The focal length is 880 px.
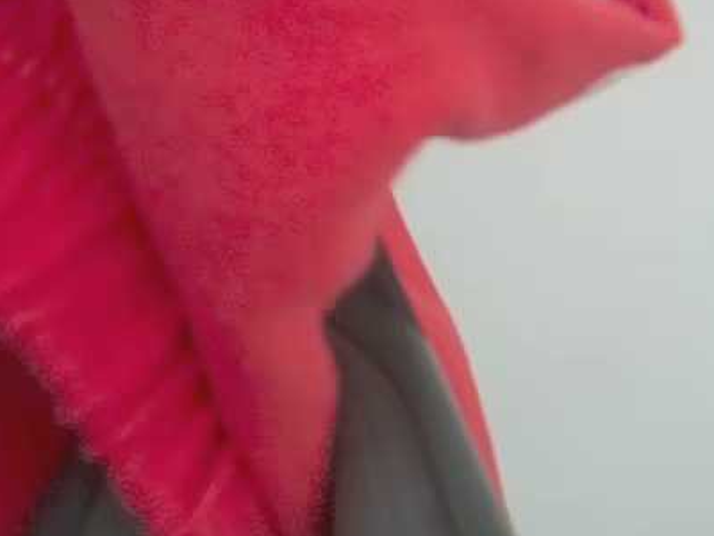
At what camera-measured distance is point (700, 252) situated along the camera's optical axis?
0.711 metres

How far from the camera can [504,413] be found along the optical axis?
816 mm

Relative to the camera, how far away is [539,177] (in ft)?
2.339

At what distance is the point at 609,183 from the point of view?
2.416ft

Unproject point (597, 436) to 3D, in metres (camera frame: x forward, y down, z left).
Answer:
(0.770, 0.137, -0.194)

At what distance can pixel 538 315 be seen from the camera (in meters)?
0.786

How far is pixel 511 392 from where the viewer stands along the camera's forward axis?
0.811 meters

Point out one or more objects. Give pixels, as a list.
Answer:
- red hem (81, 256)

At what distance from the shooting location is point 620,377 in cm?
75.3

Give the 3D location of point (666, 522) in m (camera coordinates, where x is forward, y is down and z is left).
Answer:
(0.741, 0.197, -0.238)

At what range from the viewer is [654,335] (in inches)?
28.94
